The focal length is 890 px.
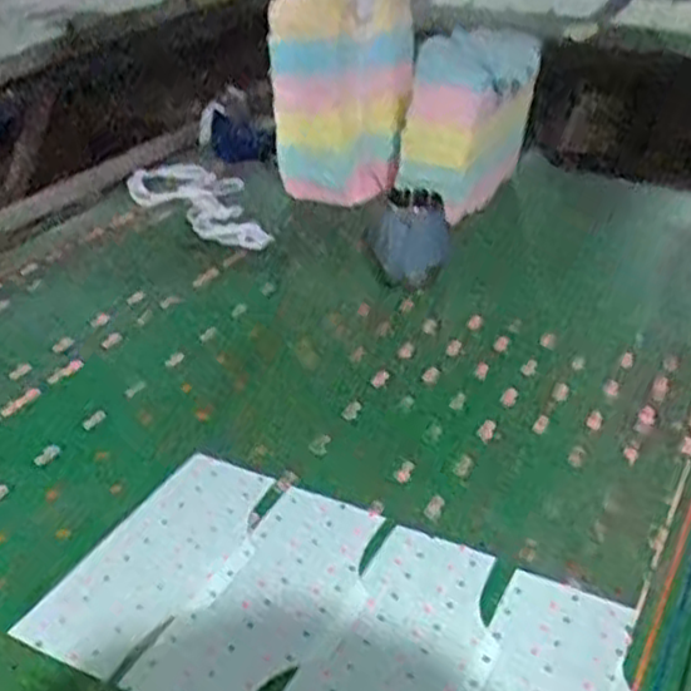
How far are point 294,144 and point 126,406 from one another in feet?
2.291

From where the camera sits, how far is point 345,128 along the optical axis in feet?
5.097

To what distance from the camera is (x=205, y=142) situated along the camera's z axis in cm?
200.9

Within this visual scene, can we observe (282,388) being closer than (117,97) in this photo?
Yes

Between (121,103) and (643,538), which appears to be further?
(121,103)

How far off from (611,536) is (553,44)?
78.56 inches

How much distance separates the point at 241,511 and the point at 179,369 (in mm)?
303

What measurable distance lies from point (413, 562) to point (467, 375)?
0.361 meters

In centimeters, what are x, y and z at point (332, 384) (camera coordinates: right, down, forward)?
(-1.6, 4.9, 110.8)

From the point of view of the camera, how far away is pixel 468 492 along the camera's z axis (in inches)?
35.49

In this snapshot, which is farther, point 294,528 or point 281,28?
point 281,28

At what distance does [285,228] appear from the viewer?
4.985 feet

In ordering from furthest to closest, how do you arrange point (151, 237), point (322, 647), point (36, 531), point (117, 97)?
1. point (117, 97)
2. point (151, 237)
3. point (36, 531)
4. point (322, 647)

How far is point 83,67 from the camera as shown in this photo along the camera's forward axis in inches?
95.40

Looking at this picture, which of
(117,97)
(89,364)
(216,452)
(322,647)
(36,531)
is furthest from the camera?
(117,97)

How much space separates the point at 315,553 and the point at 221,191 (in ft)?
3.199

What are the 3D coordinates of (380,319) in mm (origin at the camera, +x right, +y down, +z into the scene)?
(47, -34, 1194)

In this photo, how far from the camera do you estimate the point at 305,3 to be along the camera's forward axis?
4.842ft

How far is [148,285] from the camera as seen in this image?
1.342 m

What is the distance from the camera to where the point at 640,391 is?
112.4 cm

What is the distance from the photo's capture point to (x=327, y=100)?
5.037 ft

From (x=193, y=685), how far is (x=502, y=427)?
0.466 meters

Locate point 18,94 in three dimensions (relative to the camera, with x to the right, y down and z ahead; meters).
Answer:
(-0.866, -0.661, 2.370)
